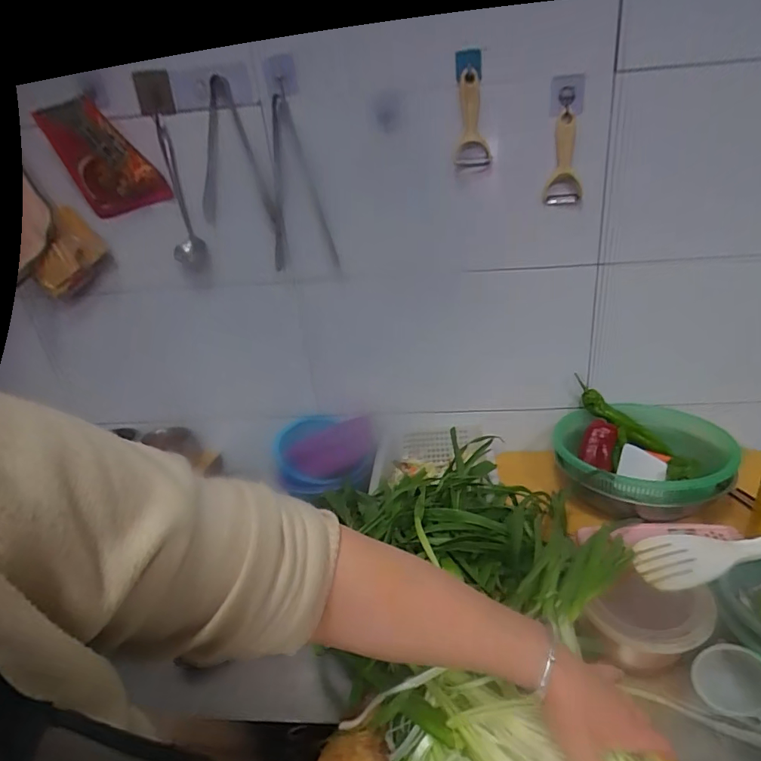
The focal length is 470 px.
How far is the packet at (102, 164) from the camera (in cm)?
82.6
